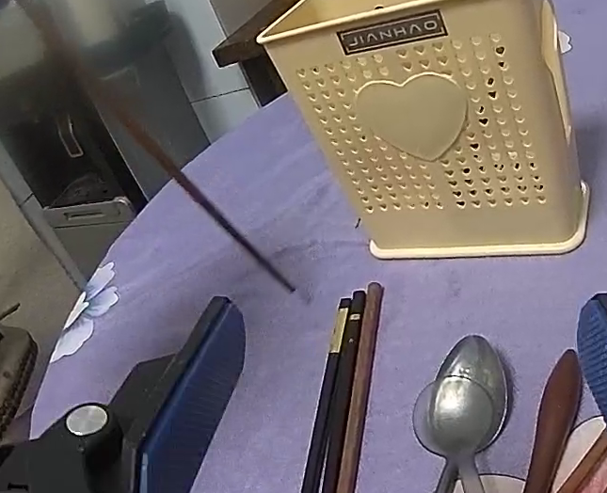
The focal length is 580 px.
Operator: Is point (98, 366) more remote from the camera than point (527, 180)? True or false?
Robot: True
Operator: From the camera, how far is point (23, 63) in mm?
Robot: 942 mm
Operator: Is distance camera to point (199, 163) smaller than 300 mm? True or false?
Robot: False
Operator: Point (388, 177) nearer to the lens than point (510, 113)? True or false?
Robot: False
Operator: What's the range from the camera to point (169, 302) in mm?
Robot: 420 mm
